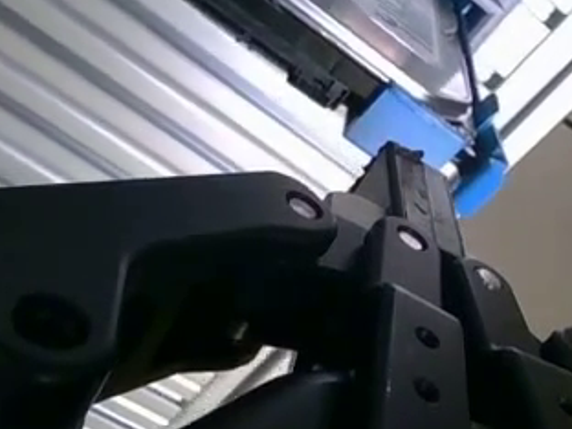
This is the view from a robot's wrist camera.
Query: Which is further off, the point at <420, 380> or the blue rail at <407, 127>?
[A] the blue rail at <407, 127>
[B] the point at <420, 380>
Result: A
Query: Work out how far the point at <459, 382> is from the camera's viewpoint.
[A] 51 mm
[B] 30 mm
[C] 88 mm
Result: C
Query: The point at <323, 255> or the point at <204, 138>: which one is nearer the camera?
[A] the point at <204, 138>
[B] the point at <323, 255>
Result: B
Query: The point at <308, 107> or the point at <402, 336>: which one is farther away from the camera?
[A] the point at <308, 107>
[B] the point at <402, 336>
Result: A
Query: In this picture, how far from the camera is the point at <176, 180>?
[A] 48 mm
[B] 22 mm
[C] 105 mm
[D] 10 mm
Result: C
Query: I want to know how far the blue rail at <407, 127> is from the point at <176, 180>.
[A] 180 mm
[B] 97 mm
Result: B
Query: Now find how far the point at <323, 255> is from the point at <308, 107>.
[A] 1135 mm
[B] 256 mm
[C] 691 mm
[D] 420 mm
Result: B
